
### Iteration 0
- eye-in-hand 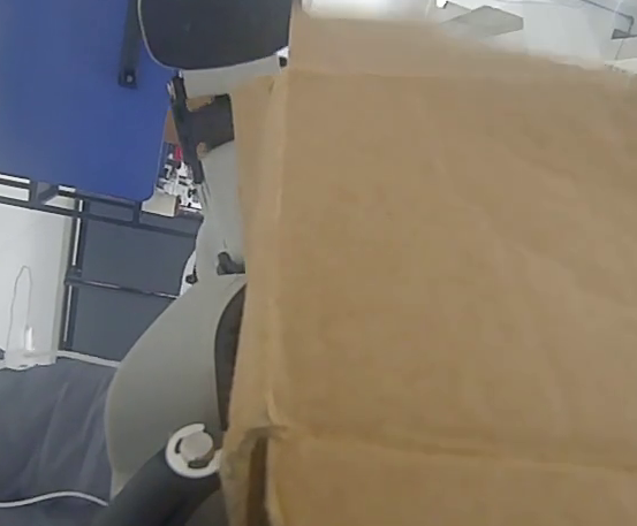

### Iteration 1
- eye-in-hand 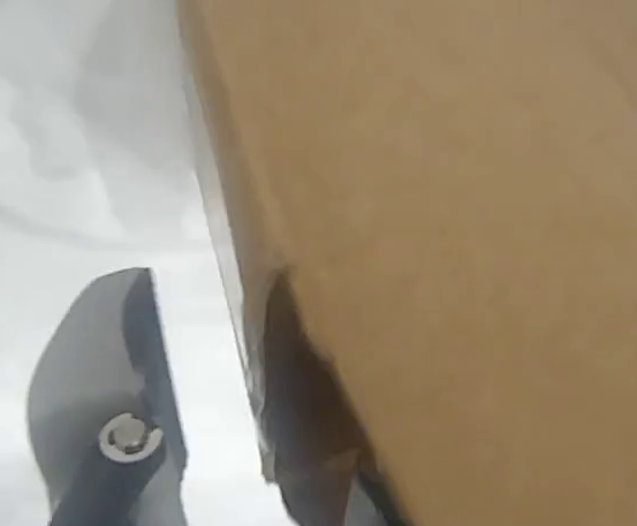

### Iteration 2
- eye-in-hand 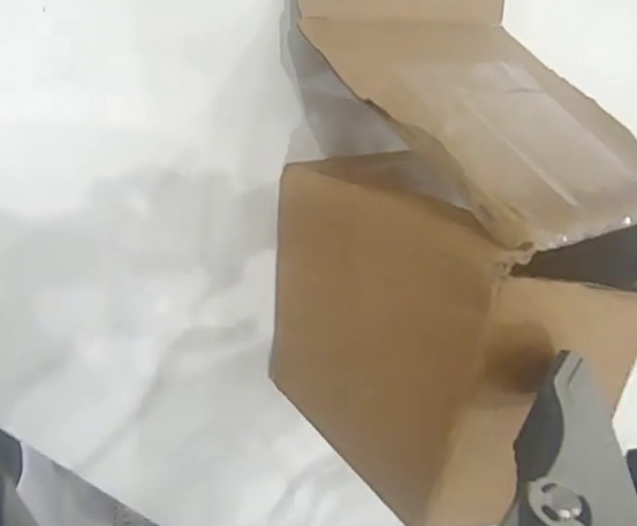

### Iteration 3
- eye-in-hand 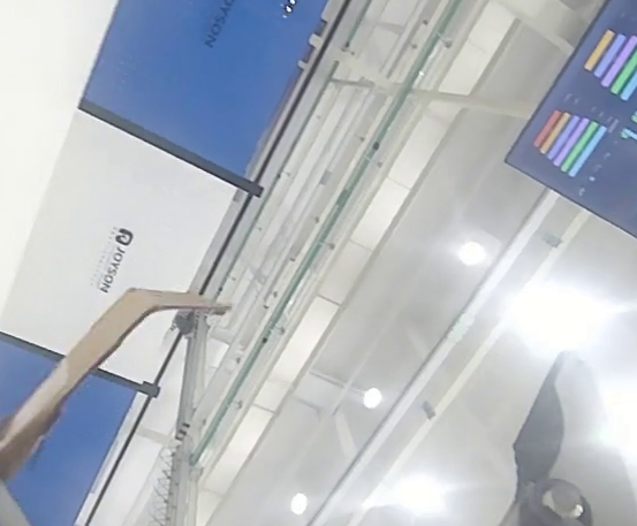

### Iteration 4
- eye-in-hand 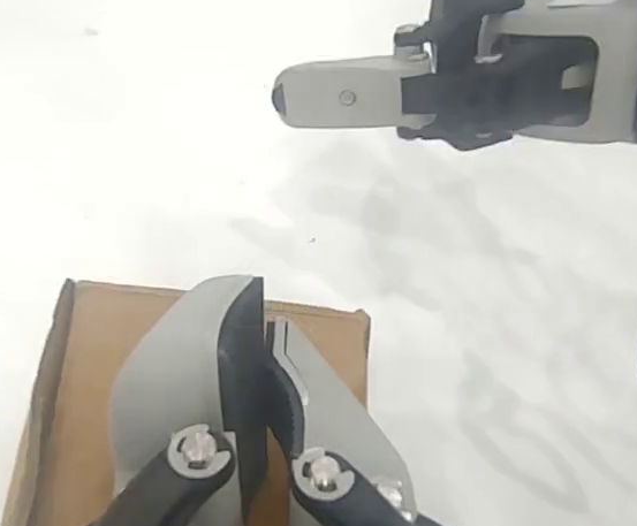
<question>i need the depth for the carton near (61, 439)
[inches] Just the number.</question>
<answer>5.2</answer>
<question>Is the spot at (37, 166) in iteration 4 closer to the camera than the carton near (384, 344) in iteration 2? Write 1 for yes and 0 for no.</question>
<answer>0</answer>
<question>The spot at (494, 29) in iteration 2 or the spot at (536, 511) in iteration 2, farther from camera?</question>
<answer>spot at (494, 29) in iteration 2</answer>
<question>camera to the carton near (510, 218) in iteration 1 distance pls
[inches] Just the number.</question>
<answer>3.3</answer>
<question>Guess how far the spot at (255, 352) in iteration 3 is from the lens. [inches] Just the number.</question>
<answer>219.5</answer>
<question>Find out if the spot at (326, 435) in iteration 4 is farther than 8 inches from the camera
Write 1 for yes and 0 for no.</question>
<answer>0</answer>
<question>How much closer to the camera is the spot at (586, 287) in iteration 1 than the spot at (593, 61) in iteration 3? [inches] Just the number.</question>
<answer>112.0</answer>
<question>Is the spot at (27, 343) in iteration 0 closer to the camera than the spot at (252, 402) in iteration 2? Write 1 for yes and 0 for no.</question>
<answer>0</answer>
